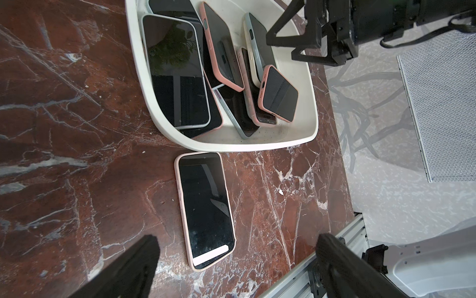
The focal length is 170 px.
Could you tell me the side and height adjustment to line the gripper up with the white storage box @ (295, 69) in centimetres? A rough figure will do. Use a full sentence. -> Lining up the fingers on the white storage box means moving them 14 centimetres right and 6 centimetres up.
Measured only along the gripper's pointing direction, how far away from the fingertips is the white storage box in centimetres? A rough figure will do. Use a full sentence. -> Measured along the approach axis, the fingertips are short of the white storage box by 38 centimetres.
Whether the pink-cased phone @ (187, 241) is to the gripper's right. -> no
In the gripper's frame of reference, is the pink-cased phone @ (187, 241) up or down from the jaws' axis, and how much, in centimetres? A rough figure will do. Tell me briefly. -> You'd move 11 centimetres down.
